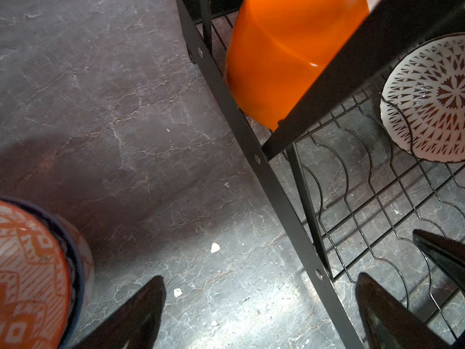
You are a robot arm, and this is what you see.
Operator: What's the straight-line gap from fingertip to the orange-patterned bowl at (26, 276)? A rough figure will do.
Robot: around 18 centimeters
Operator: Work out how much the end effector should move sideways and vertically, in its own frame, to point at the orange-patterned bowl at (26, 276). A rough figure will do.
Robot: left 17 centimeters and down 4 centimeters
